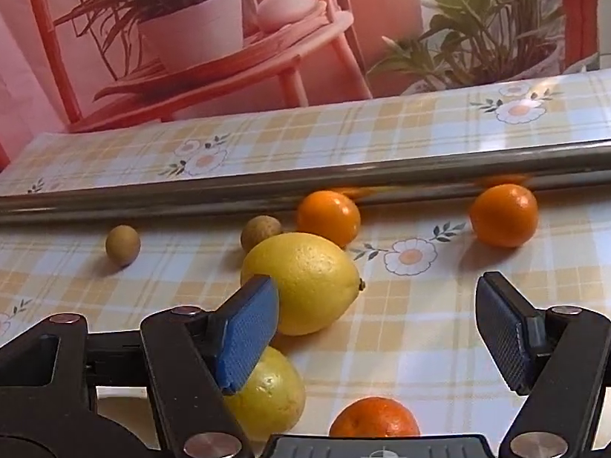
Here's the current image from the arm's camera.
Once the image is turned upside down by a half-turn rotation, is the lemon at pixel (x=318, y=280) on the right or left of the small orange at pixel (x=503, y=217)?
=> right
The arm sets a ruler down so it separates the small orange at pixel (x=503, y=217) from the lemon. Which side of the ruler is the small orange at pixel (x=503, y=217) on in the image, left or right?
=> right
